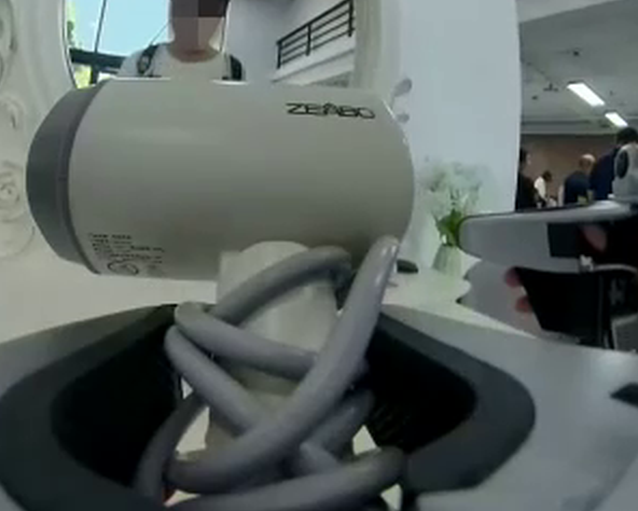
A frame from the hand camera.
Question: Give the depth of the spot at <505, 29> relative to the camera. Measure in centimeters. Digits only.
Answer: 73.2

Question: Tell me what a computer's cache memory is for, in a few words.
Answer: Quick access to frequently used data

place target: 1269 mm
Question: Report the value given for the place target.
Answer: The place target is 1269 mm.

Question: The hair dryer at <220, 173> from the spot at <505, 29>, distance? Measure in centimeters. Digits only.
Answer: 104.4

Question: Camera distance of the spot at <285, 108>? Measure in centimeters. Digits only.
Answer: 9.6

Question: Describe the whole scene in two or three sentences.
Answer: A robot gripper with grey, intertwined fingers is holding a pale hair dryer by its handle in front of a white surface. Behind it are a mirror with an ornate white frame reflecting a person, and a vase of white flowers. On the right, another gripper-like device is partly visible, with several people standing farther back in the room.

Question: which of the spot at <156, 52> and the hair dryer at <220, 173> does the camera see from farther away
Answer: spot at <156, 52>

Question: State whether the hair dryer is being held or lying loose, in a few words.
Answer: Held by the gripper

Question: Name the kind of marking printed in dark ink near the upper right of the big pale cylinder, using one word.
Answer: Lettering

